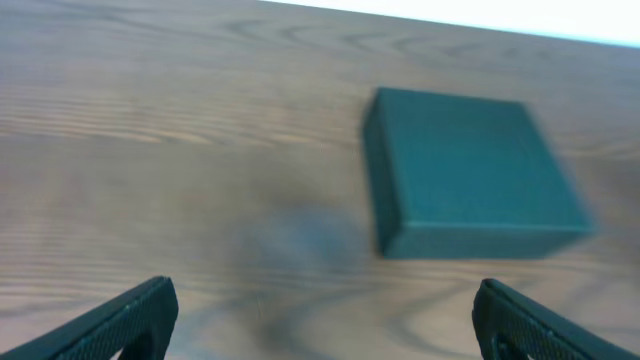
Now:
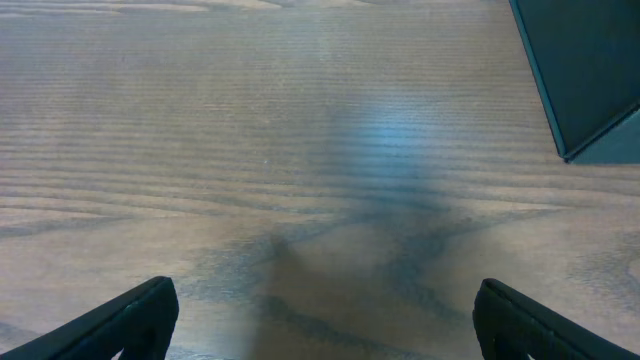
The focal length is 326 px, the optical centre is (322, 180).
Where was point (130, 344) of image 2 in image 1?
on the gripper
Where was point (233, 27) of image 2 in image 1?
[178, 155]
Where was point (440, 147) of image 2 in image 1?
[308, 248]
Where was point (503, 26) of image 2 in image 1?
[355, 166]
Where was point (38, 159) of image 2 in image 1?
[21, 255]
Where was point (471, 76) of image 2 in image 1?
[332, 200]
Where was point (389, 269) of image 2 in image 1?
[272, 327]
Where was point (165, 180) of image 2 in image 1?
[125, 271]
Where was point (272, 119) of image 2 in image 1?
[203, 227]
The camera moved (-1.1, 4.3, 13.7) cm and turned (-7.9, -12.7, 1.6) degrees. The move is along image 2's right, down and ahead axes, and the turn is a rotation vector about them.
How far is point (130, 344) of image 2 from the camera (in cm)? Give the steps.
In image 1: it moves with the camera, so can't triangulate
Depth: about 7.8 cm
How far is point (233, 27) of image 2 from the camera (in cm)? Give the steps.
In image 1: (178, 155)
Lens distortion: small
With the camera's turn undone = (178, 155) rotated by (7.9, 12.7, -1.6) degrees = (255, 115)
Shift in y = 115 - 27 = 88 px
Pixels from centre = 115 - 180 = -65 px
Depth = (focal length * move down - pixels from centre * move ahead) / shift = (326 * 4.3 - (-65) * 13.7) / 88 = (1401.8 - (-890.5)) / 88 = 2292.3 / 88 = 26.0 cm
